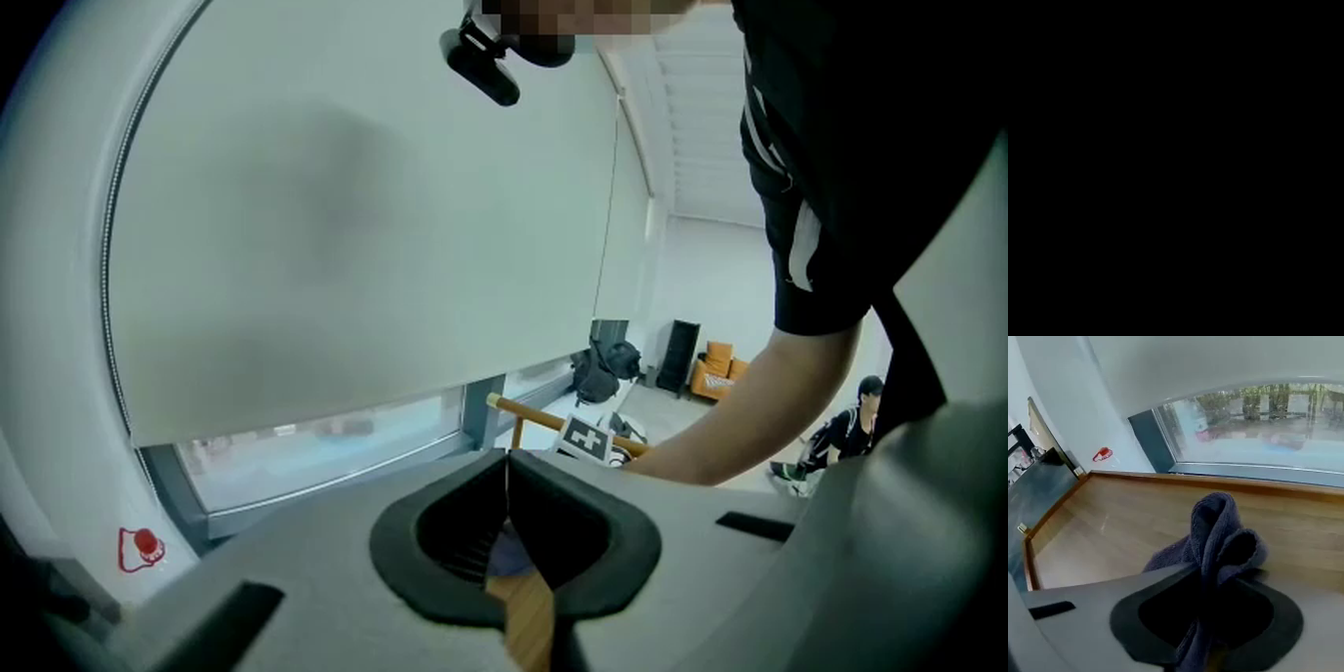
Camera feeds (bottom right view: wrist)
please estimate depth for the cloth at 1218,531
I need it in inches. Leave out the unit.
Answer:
3.7
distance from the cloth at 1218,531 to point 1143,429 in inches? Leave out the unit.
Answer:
24.4
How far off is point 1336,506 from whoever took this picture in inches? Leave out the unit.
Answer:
4.1
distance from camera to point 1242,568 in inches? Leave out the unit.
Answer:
3.1
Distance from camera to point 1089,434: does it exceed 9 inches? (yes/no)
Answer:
Yes
